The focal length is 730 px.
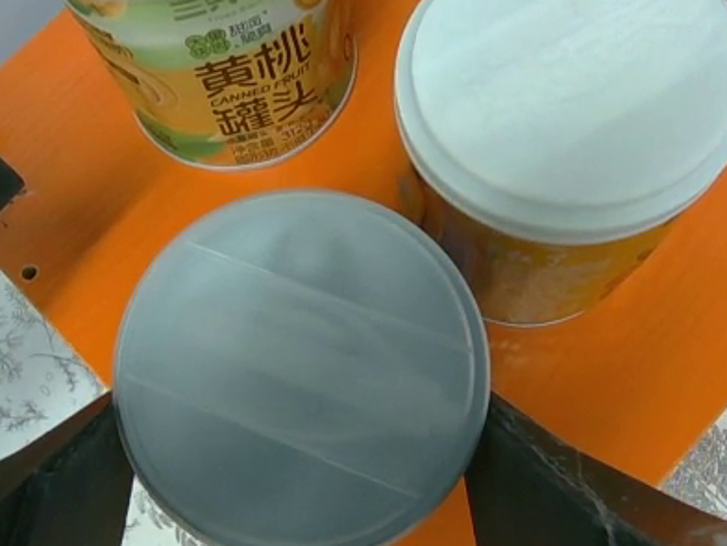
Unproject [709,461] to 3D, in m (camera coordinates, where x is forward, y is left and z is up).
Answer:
(0.513, -0.238, -0.131)

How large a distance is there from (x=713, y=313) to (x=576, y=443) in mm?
51

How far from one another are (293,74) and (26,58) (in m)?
0.11

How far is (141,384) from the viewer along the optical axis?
0.412 feet

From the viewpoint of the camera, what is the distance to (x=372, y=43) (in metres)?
0.23

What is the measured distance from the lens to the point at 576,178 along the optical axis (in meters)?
0.13

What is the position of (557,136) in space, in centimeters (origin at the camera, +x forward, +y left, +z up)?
(13.5, -3.5, 2.4)

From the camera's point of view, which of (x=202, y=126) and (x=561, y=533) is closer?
(x=561, y=533)

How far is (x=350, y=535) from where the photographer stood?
0.12 m

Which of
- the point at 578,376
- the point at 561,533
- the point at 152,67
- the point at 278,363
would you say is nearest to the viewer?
the point at 561,533

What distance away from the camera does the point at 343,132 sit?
0.732ft

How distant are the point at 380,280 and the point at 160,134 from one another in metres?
0.11

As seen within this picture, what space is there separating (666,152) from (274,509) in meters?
0.09

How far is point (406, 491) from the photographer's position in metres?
0.12

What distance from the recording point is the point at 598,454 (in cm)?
18.7

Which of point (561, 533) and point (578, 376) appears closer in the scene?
point (561, 533)

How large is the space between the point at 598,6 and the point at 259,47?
75mm

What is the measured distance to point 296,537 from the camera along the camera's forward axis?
117 millimetres

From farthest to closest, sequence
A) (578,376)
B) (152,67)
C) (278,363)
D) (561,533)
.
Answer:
(578,376)
(152,67)
(278,363)
(561,533)

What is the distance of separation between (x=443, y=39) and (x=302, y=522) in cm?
9.3

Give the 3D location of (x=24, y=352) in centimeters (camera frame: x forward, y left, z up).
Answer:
(57.2, 27.8, -6.5)

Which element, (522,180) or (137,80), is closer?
(522,180)

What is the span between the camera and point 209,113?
191 mm
